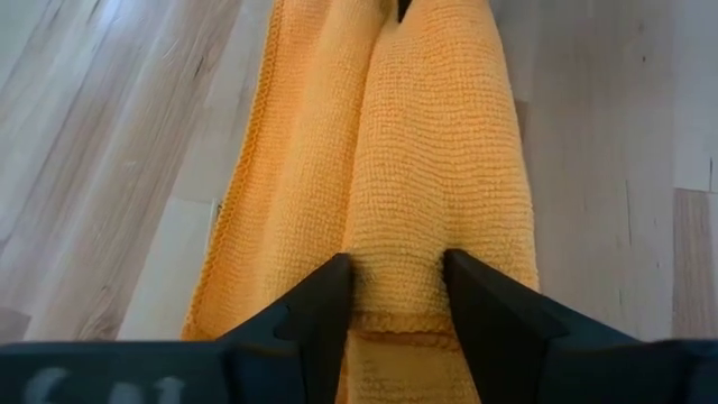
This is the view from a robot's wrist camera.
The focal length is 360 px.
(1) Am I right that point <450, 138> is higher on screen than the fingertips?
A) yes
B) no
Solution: A
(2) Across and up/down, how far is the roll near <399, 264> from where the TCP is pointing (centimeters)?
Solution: Right 0.0cm / up 0.5cm.
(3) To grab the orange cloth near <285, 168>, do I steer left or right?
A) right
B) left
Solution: B
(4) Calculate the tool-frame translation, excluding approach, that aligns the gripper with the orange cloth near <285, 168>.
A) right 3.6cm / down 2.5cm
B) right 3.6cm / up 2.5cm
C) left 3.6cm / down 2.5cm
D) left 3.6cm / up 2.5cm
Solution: D
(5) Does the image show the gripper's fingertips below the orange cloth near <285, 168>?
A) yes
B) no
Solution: A
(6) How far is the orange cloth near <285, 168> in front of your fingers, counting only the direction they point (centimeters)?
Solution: 2.4cm.
